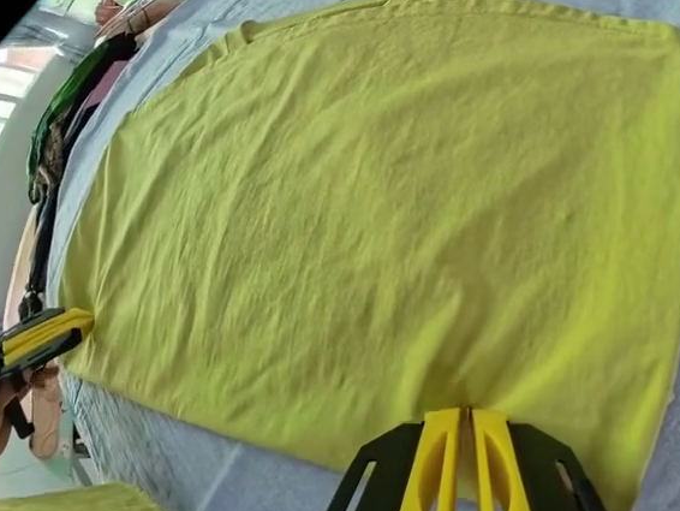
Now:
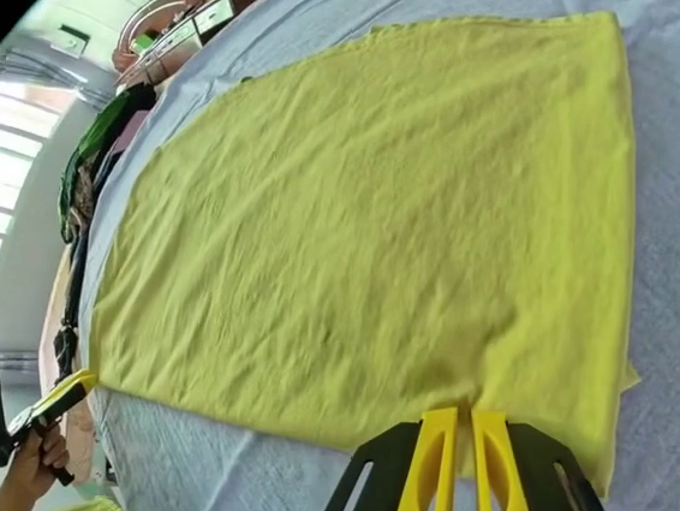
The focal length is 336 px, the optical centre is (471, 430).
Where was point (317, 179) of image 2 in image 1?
[342, 140]
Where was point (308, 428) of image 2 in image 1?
[330, 421]
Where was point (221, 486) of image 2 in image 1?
[222, 478]
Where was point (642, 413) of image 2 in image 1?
[673, 422]
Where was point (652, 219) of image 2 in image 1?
out of view
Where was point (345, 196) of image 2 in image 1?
[377, 163]
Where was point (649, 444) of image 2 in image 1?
[676, 451]
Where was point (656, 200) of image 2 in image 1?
out of view
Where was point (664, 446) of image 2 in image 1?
out of view
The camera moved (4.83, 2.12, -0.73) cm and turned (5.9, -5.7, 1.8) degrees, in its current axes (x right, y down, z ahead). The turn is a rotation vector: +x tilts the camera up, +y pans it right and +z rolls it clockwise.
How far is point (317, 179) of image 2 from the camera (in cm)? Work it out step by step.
Same point in image 1: (342, 140)
Lens distortion: too large to triangulate
Estimated depth ≈ 22.4 cm
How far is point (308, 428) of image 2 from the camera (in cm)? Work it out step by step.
Same point in image 1: (330, 421)
Lens distortion: too large to triangulate
Estimated depth ≈ 23.5 cm
